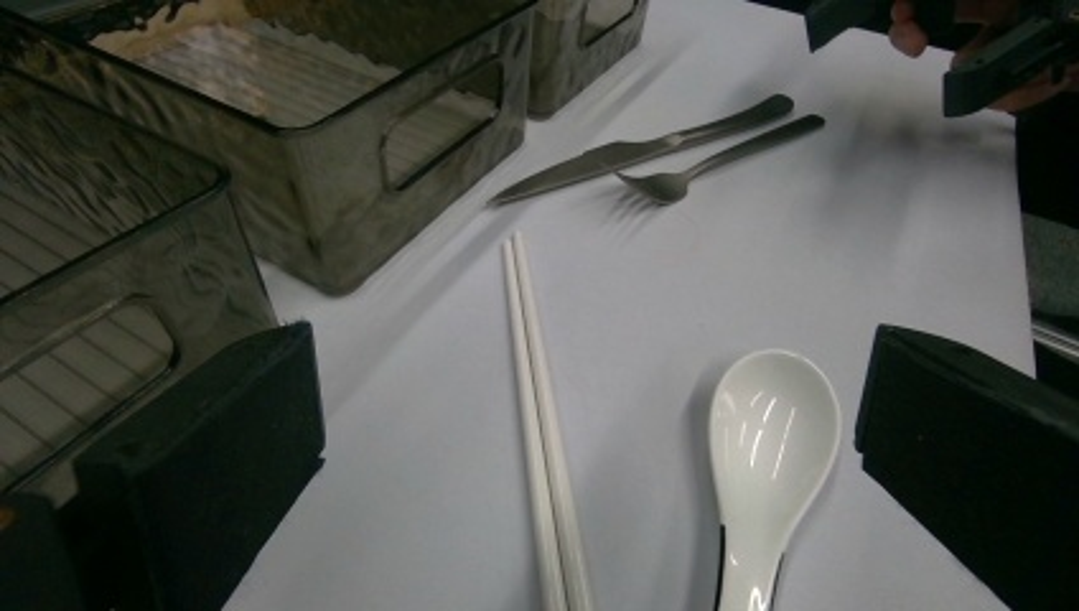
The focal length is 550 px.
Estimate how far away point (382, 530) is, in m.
0.169
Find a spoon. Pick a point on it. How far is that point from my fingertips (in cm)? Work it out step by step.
Where the fingertips would meet: pixel (586, 342), depth ≈ 11.4 cm
Spoon: pixel (767, 446), depth ≈ 19.5 cm
Forward = object depth - fingertip depth = 19.5 - 11.4 = 8.1 cm
Right of the fingertips ≈ 7.1 cm
Down from the fingertips ≈ 4.2 cm
Total distance = √(forward² + right² + down²) = √(8.1² + 7.1² + 4.2²) = 11.6 cm
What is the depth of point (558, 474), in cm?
18.5
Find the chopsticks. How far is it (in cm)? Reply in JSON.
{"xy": [543, 434], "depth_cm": 19.5}
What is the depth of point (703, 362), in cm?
22.1
